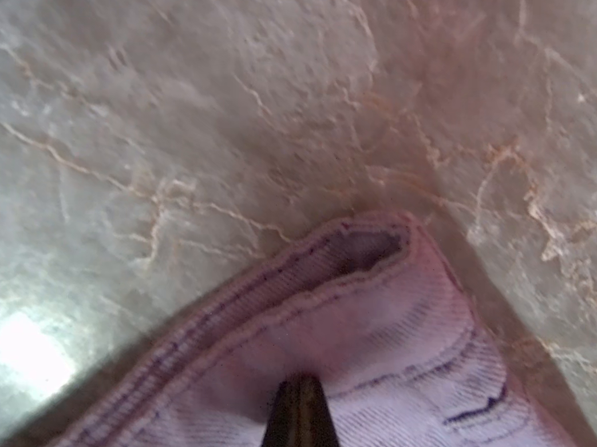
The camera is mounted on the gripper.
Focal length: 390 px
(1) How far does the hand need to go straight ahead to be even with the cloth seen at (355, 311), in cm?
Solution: That'd be 1.0 centimeters.
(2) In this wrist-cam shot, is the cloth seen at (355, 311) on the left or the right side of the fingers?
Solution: Right.
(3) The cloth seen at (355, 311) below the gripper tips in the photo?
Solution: No.
